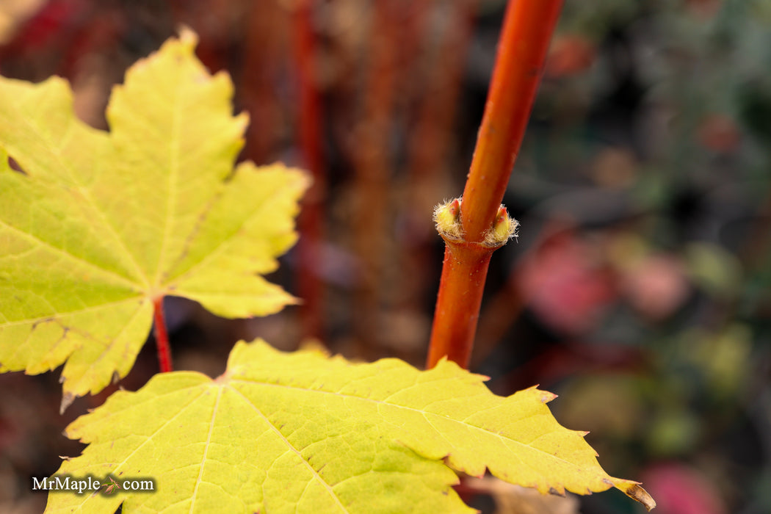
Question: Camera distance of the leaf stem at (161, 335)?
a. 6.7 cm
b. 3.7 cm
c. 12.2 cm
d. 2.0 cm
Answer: c

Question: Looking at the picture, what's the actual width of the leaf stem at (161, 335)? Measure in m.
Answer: 0.002 m

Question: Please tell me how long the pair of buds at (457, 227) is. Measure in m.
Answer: 0.010 m

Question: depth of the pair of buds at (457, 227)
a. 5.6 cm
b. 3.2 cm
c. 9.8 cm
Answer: c

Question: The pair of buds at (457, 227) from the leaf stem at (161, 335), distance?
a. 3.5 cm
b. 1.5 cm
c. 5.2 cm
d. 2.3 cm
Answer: c

